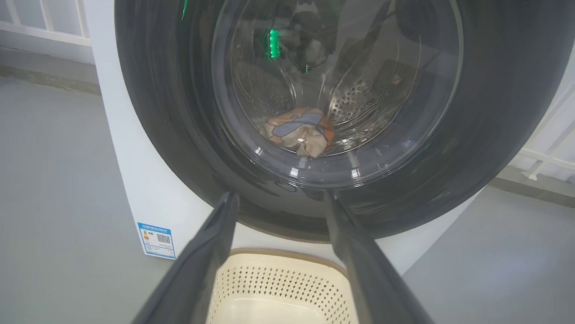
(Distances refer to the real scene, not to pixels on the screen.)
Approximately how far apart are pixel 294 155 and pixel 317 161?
0.041 metres

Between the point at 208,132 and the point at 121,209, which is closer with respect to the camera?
the point at 208,132

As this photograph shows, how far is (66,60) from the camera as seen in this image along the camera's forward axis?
911mm

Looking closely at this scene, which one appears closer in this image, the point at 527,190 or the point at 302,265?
the point at 302,265

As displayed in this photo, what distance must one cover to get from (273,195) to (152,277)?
0.349 metres

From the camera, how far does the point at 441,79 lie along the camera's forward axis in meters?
0.250

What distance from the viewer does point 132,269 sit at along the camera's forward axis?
1.472 feet

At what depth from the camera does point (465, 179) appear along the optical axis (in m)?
0.271

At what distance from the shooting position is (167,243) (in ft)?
1.427

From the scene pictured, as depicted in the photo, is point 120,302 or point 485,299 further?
point 485,299

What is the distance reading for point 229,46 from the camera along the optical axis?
0.257 meters

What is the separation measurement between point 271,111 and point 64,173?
0.663 meters

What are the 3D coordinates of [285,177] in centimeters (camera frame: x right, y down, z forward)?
(-0.4, 3.3, 33.7)

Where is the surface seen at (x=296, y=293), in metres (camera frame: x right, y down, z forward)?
(0.018, 0.293, 0.461)

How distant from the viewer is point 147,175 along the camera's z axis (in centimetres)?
33.9

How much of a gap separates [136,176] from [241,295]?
31.2cm

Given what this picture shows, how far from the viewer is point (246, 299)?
0.450 m

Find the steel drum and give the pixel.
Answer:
[359,99]
